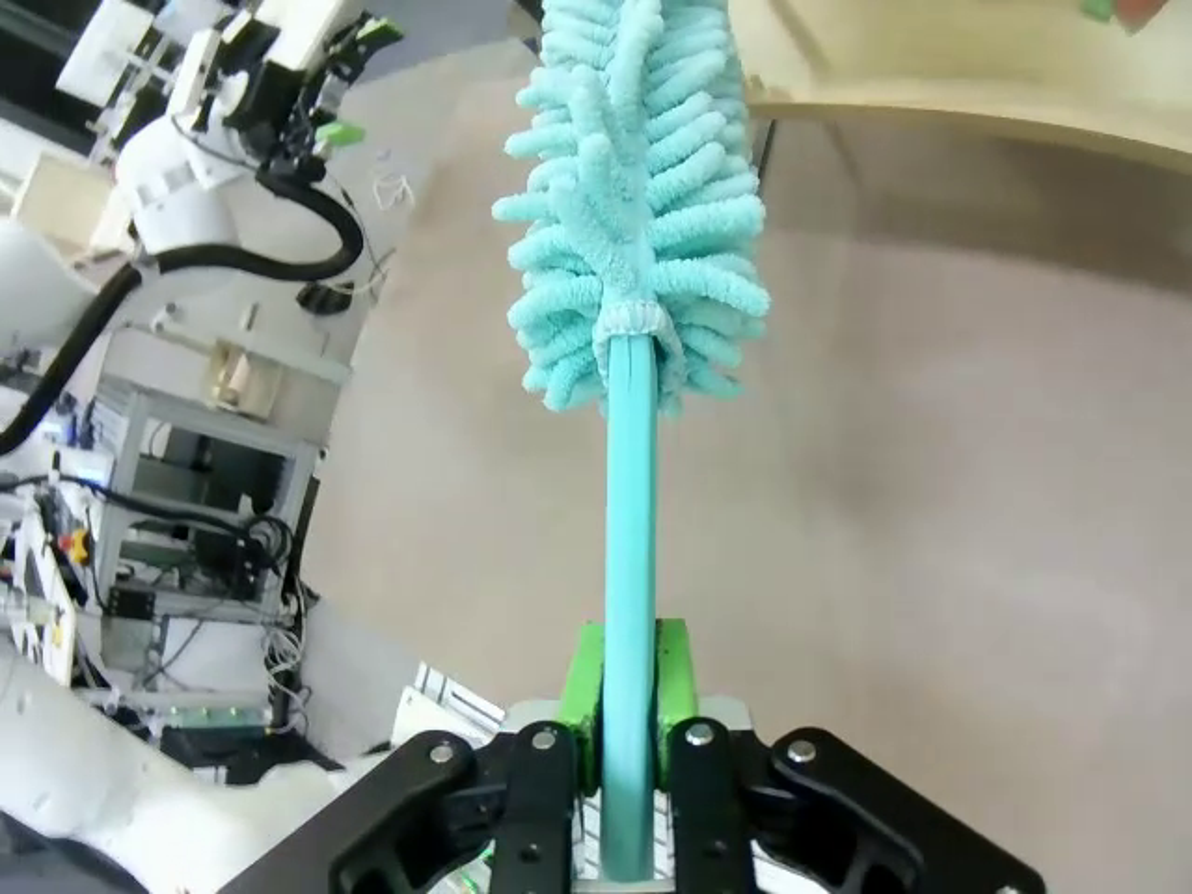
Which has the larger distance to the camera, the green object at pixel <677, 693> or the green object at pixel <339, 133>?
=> the green object at pixel <339, 133>
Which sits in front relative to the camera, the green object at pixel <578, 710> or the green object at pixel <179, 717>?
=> the green object at pixel <578, 710>
